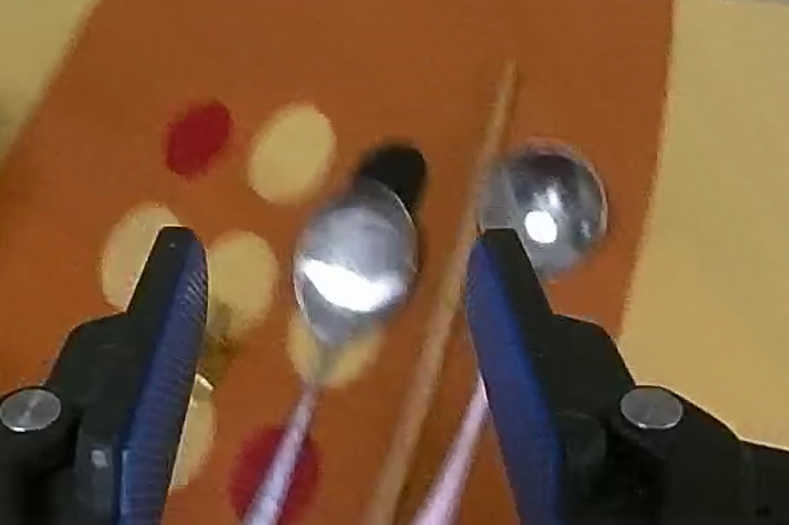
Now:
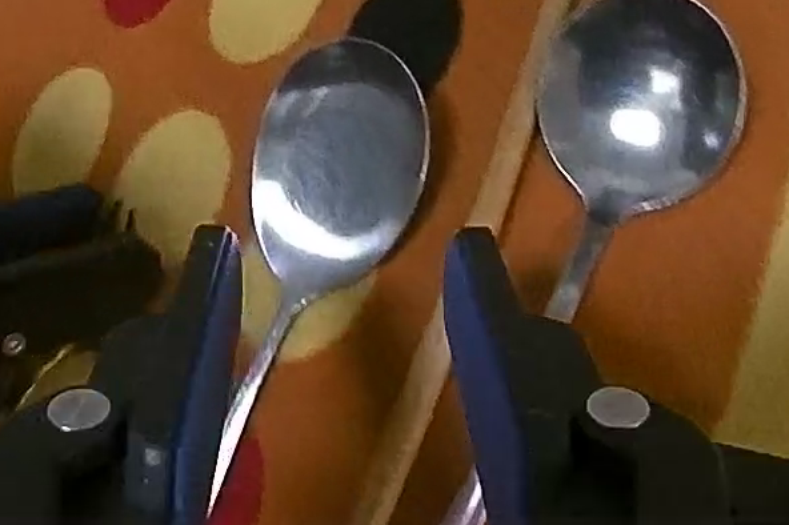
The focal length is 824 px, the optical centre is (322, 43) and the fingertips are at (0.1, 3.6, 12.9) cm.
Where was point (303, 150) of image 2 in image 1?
[334, 252]
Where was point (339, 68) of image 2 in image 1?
[351, 198]
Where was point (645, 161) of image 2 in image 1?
[546, 254]
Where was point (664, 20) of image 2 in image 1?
[556, 166]
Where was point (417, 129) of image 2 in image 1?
[407, 236]
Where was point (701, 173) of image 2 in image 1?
[581, 258]
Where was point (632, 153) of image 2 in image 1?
[539, 246]
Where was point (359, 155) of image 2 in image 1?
[369, 253]
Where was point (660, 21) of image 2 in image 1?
[554, 167]
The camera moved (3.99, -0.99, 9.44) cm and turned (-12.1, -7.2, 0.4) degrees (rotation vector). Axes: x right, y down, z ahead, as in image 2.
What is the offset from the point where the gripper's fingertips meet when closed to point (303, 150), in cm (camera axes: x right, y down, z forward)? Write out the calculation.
In image 1: (334, 252)
Lens distortion: small
Without the rotation = (334, 252) rotated by (12.1, 7.2, -0.4) degrees = (438, 74)
Disparity in x = 438 - 303 = 135 px
Pixels from centre = 438 - 322 = 116 px
Depth = (focal length * move right - pixels from centre * move ahead) / disparity = (824 * 3.99 - 116 * 9.44) / 135 = (3287.76 - 1095.04) / 135 = 2192.72 / 135 = 16.2 cm
Right of the camera = (x - centre x) * depth / focal length = (303 - 322) * 16.2 / 824 = -0.4 cm
Down from the camera = (y - centre y) * depth / focal length = (150 - 43) * 16.2 / 824 = 2.1 cm
Offset = (right, down, depth) - fingertips = (-0.4, 2.1, 16.2) - (0.1, 3.6, 12.9) = (-0.5, -1.5, 3.3) cm
Between the fingers? no
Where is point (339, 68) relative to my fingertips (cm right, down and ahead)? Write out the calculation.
In image 1: (351, 198)
Lens distortion: small
Without the rotation = (351, 198) rotated by (12.1, 7.2, -0.4) degrees = (455, 22)
Disparity in x = 455 - 339 = 116 px
Pixels from centre = 455 - 322 = 133 px
Depth = (focal length * move right - pixels from centre * move ahead) / disparity = (824 * 3.99 - 133 * 9.44) / 116 = (3287.76 - 1255.52) / 116 = 2032.24 / 116 = 17.5 cm
Right of the camera = (x - centre x) * depth / focal length = (339 - 322) * 17.5 / 824 = 0.4 cm
Down from the camera = (y - centre y) * depth / focal length = (68 - 43) * 17.5 / 824 = 0.5 cm
Offset = (right, down, depth) - fingertips = (0.4, 0.5, 17.5) - (0.1, 3.6, 12.9) = (0.3, -3.1, 4.6) cm
Between the fingers? no
